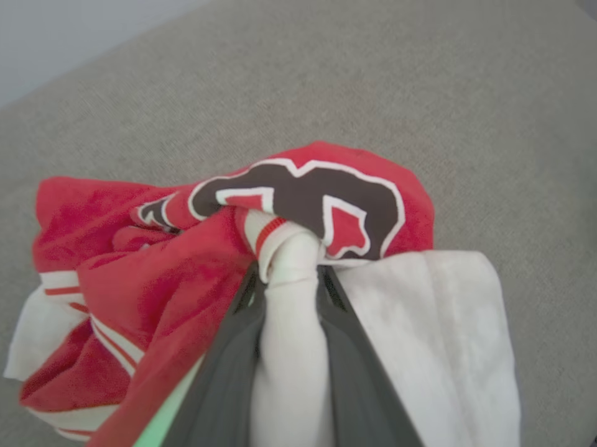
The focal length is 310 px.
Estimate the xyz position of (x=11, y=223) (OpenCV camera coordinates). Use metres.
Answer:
(-0.178, 0.000, 0.179)

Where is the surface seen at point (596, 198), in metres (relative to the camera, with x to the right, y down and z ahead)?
(0.252, -0.021, 0.248)

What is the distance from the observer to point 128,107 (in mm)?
214

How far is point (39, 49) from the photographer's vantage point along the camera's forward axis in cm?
30.9

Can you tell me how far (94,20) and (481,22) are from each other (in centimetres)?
40.9

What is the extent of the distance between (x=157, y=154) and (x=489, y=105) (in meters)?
0.27

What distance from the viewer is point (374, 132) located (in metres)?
0.22

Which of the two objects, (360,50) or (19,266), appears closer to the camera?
(19,266)

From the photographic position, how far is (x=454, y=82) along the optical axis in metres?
0.25

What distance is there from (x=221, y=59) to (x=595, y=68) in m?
0.39

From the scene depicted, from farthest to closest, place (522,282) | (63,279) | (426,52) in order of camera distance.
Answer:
(426,52) > (522,282) > (63,279)

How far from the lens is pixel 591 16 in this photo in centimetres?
33.6

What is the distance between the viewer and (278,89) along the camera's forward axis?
228 mm

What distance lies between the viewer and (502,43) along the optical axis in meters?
0.29

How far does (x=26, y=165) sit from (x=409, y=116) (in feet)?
0.90

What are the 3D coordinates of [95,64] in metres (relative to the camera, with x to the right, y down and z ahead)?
(-0.163, -0.128, 0.232)

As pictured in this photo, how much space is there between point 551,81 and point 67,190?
1.326 feet

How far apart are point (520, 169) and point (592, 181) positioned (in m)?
0.08

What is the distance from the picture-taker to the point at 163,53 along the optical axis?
237 millimetres

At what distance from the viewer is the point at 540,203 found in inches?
9.19

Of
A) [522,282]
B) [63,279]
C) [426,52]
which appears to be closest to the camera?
[63,279]

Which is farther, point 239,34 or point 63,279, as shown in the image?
point 239,34

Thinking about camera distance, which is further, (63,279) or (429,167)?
(429,167)
